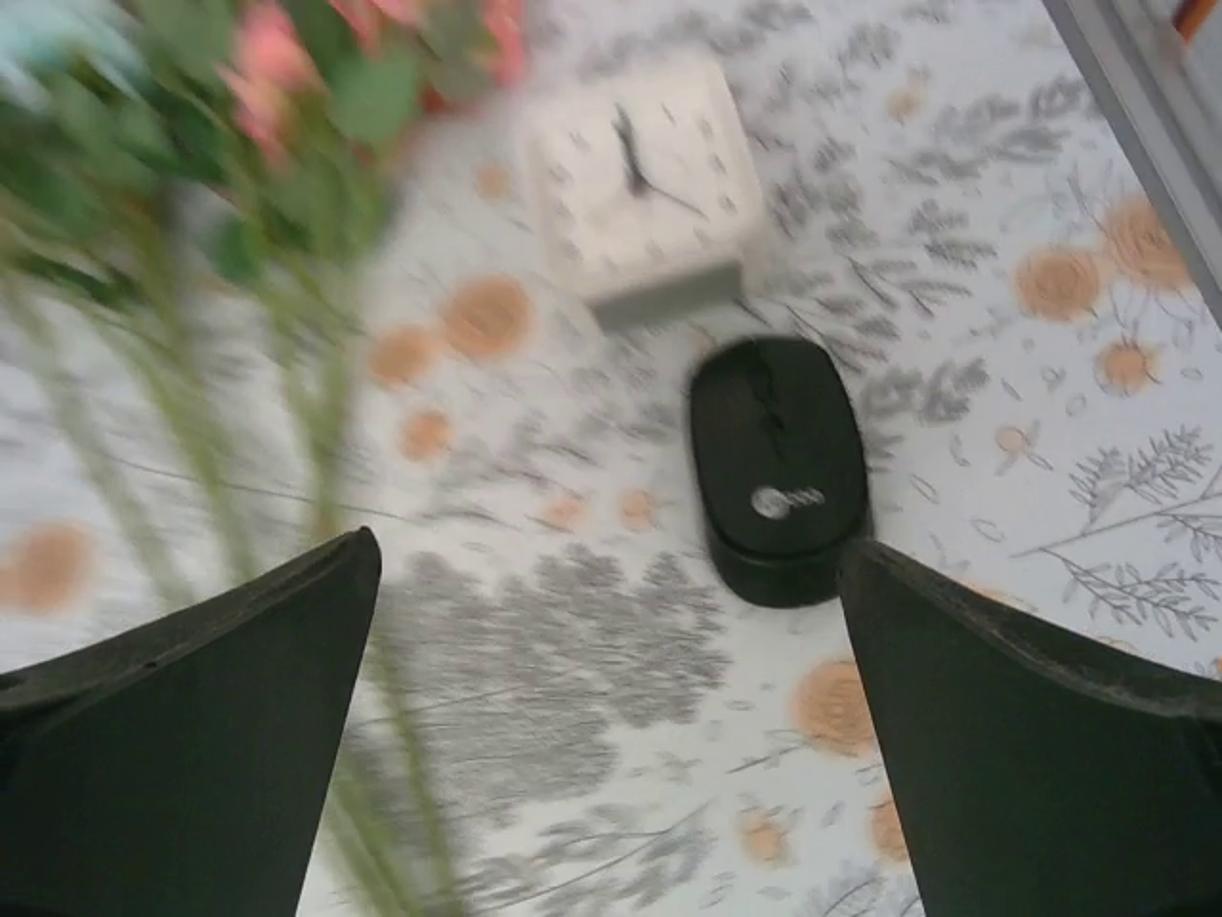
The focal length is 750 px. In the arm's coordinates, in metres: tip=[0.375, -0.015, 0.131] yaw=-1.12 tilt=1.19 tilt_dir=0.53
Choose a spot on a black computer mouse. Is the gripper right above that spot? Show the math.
Black computer mouse: pixel (778, 469)
Spot straight below the gripper: (677, 618)
Error right in the image ≈ 0.037 m
Error up in the image ≈ 0.044 m
Image right, in the arm's axes = (cos(yaw), sin(yaw)) = (cos(-1.12), sin(-1.12)) = (0.436, -0.900)
Image up, in the arm's axes = (-sin(yaw), cos(yaw)) = (0.900, 0.436)
Move = error right × image right + error up × image up = 0.037 × (0.436, -0.900) + 0.044 × (0.900, 0.436) = (0.056, -0.014) m
New position = tip + move = (0.375, -0.015) + (0.056, -0.014) = (0.431, -0.029) m
Length of the move = √(0.056² + (-0.014)²) = 0.058 m
Lined up (within 0.02 m)? 0.058 ≥ 0.02, so no
